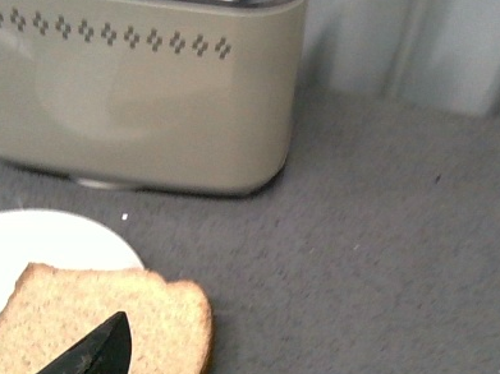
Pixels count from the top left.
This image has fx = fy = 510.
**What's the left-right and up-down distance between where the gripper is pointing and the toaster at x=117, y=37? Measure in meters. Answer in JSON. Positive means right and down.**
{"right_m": -0.110, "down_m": -0.010}

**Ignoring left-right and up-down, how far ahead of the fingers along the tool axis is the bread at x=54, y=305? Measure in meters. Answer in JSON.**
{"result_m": 0.166}

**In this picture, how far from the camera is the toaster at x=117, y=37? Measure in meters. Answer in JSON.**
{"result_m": 0.298}

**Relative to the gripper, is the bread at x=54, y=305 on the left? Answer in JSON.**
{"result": true}

